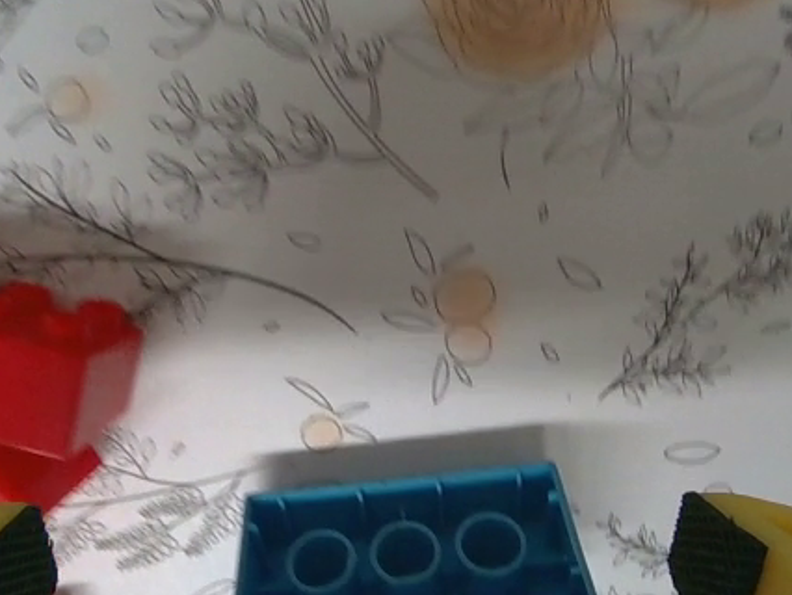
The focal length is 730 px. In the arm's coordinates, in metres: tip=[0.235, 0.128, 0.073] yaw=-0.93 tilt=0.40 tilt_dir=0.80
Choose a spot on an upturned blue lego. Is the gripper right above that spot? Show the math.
Upturned blue lego: at (404, 577)
Where the gripper would land: (378, 410)
Offset right in the picture ~ 0.006 m
Offset up in the picture ~ -0.029 m
Picture right, in the arm's axes = (cos(yaw), sin(yaw)) = (cos(-0.93), sin(-0.93)) = (0.598, -0.802)
Picture up, in the arm's axes = (-sin(yaw), cos(yaw)) = (0.802, 0.598)
Move = offset right * picture right + offset up * picture up = 0.006 * (0.598, -0.802) + (-0.029) * (0.802, 0.598) = (-0.020, -0.022) m
Goal = tip + move = (0.235, 0.128) + (-0.020, -0.022) = (0.215, 0.106) m
Distance to move = sqrt((-0.020)**2 + (-0.022)**2) = 0.030 m
Lined up (within 0.02 m)? 0.030 >= 0.02, so no
